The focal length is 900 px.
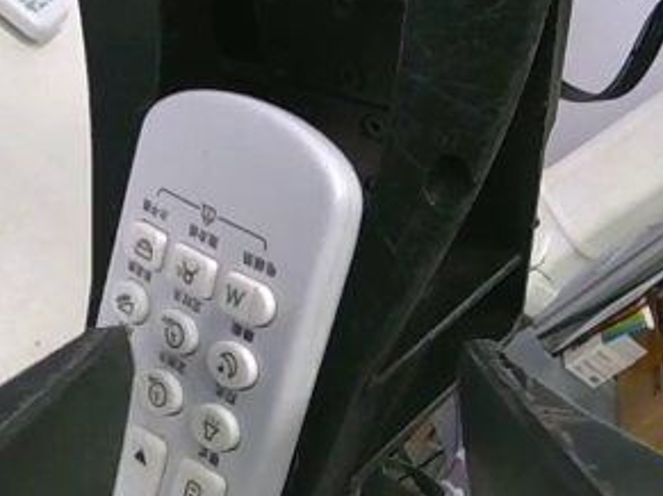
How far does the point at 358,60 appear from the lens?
0.175 m

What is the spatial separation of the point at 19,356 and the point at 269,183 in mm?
327

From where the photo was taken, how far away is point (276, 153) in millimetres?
151

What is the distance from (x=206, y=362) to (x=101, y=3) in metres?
0.071

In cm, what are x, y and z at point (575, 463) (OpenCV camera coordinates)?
(2.5, 2.2, 9.0)

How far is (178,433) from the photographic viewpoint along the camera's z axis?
0.164 m

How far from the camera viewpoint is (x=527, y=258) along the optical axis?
187mm

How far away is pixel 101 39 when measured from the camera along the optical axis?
171 millimetres

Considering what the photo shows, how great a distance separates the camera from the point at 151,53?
16.8 centimetres

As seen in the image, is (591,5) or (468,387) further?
(591,5)

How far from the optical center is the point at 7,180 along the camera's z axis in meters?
0.508

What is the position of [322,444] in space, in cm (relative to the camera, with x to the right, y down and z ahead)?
(-0.2, 3.6, 16.2)

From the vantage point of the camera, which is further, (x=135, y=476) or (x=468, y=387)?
(x=135, y=476)

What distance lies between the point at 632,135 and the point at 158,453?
0.384 meters

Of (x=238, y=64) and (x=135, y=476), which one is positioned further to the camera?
(x=238, y=64)

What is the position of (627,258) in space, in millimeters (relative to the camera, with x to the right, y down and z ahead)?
(282, 10, 855)

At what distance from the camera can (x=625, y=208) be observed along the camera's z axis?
47.9 centimetres

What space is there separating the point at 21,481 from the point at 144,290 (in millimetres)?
67

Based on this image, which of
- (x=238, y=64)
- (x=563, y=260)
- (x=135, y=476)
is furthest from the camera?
(x=563, y=260)

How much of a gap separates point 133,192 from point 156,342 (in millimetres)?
28

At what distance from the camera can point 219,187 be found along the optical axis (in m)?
0.157

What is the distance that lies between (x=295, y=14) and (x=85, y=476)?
0.095 meters

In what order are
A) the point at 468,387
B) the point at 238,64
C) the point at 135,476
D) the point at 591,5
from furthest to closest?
the point at 591,5, the point at 238,64, the point at 135,476, the point at 468,387
